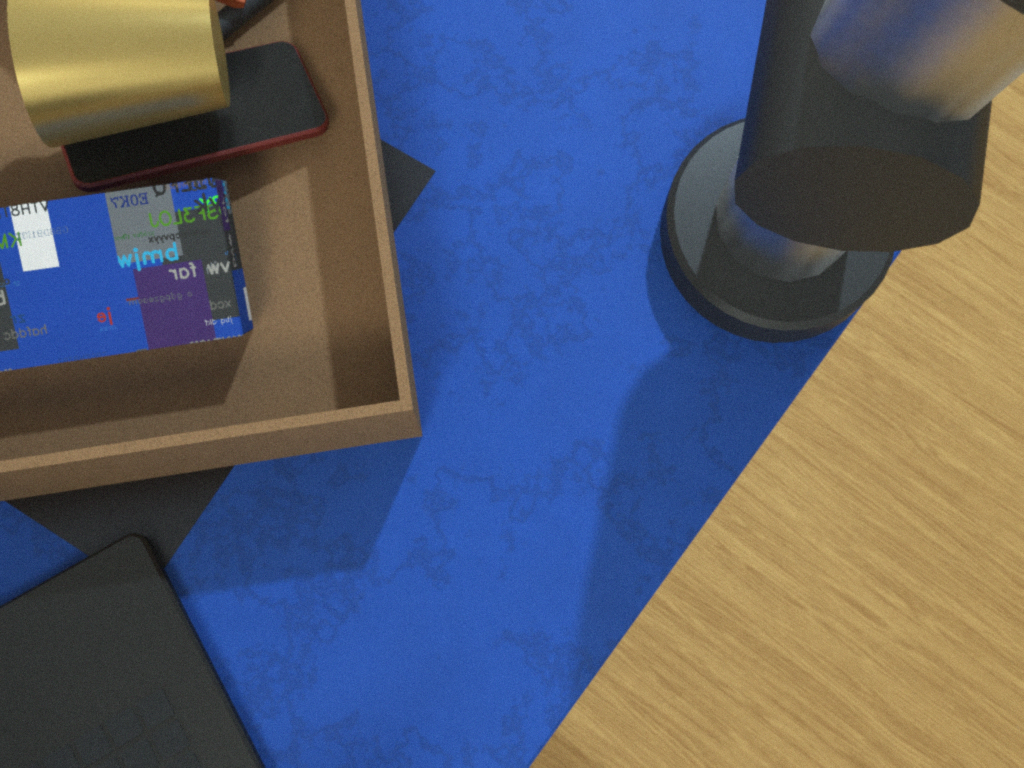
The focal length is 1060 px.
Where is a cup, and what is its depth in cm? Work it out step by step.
Location: (115, 64)
Opposite edges: (17, 76), (222, 42)
Size in pixels = √((222 - 17)² + (76 - 42)²) = 208 px
Physical size ≈ 10.9 cm
Distance = focal length · physical size / size in pixels = 1060 · 10.9 / 208 = 55.5 cm
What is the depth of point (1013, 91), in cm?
149.0
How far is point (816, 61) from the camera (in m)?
0.45
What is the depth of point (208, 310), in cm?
61.1
